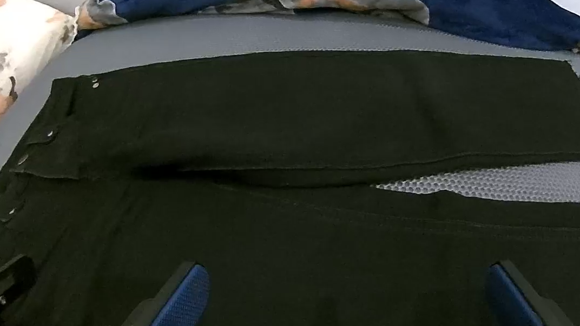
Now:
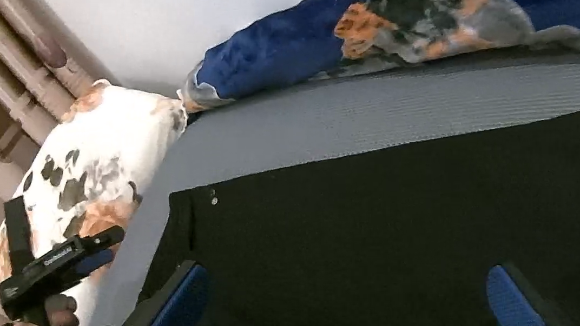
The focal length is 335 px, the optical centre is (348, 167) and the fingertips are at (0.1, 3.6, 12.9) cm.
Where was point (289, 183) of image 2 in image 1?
[175, 73]
